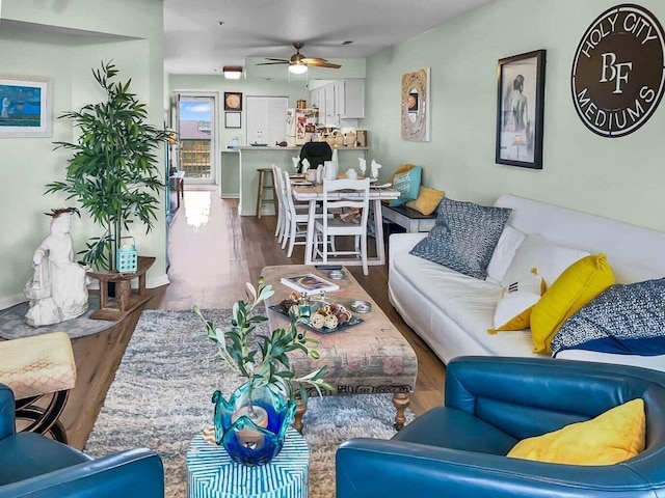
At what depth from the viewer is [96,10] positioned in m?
4.80

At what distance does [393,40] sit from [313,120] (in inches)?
156

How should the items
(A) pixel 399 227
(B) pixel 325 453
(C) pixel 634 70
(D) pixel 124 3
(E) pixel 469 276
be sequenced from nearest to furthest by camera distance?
(B) pixel 325 453
(C) pixel 634 70
(E) pixel 469 276
(D) pixel 124 3
(A) pixel 399 227

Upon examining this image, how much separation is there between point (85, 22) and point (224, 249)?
10.2 feet

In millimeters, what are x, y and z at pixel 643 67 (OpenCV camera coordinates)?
(1608, -937, 3377)

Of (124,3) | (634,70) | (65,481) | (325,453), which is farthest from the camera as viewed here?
(124,3)

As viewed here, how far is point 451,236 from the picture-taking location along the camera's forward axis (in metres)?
4.50

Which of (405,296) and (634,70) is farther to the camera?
(405,296)

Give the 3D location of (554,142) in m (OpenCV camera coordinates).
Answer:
(1.46, -0.70, 4.29)

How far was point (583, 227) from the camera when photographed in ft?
11.9

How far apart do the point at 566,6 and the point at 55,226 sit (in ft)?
12.0

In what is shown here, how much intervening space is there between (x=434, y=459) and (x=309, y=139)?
10.4 m

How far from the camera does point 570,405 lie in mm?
1908

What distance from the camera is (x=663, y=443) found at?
1312 millimetres

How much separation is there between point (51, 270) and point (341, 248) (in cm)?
365

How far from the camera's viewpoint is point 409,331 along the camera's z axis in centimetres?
443

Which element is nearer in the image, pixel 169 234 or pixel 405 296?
pixel 405 296

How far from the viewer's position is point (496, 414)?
2086 millimetres

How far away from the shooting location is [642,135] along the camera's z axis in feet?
11.2

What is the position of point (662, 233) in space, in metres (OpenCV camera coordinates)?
(1.56, -0.07, 3.10)

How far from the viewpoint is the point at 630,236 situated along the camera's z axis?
325 cm

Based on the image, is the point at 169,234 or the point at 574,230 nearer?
the point at 574,230

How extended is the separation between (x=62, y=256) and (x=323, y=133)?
6972 millimetres
